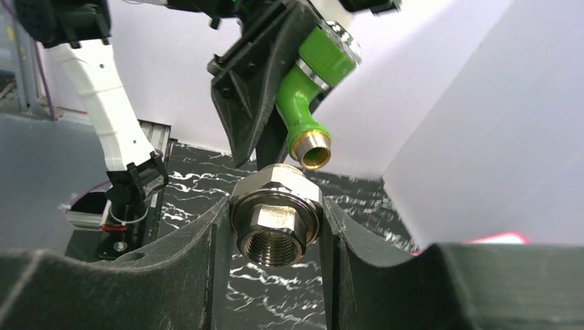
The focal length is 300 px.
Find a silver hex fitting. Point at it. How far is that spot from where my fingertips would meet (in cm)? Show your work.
Where the fingertips would meet: at (276, 203), depth: about 14.9 cm
Silver hex fitting: at (276, 199), depth: about 11.8 cm
Ahead = object depth - fingertip depth = 11.8 - 14.9 = -3.1 cm
Right of the fingertips: about 0.1 cm
Down from the fingertips: about -0.5 cm
Total distance = sqrt(ahead^2 + right^2 + down^2) = sqrt((-3.1)^2 + 0.1^2 + (-0.5)^2) = 3.1 cm
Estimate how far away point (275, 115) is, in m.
0.219
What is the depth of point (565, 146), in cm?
60.7
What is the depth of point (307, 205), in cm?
12.1
